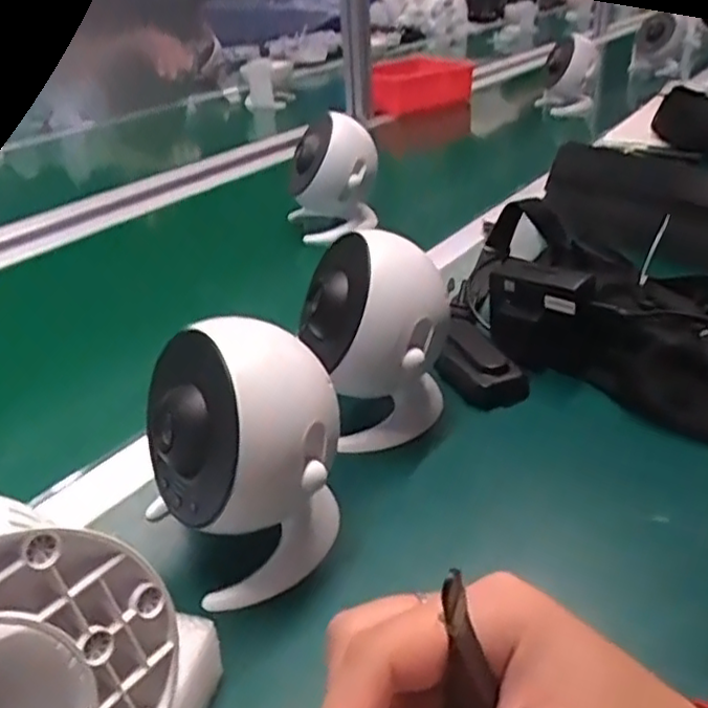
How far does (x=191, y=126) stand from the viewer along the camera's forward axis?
5.958ft

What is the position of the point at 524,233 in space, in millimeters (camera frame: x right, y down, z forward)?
(175, -125, 727)

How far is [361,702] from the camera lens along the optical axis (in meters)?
0.176

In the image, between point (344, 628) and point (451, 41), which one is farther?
point (451, 41)

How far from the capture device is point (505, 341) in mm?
571

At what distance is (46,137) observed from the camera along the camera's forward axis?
56.92 inches

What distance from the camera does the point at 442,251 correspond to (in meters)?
0.907

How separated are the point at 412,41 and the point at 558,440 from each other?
2211 mm

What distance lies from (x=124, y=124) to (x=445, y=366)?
115.3 cm

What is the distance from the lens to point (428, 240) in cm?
157.6

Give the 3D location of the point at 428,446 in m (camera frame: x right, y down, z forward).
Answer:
(0.053, 0.066, 0.504)

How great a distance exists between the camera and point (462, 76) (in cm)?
128.5

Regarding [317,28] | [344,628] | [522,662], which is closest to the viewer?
[522,662]

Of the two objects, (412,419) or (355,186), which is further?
(355,186)

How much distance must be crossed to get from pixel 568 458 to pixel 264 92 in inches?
47.87

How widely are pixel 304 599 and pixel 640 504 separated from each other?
0.224 meters

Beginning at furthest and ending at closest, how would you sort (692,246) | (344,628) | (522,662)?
(692,246) → (344,628) → (522,662)

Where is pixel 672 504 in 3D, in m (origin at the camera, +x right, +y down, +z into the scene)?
(0.203, 0.096, 0.448)

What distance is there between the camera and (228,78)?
6.016 ft

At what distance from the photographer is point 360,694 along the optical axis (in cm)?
17.7

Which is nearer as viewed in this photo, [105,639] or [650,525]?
[105,639]

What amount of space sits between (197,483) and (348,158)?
1.732 ft

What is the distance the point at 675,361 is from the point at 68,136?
1.325 m
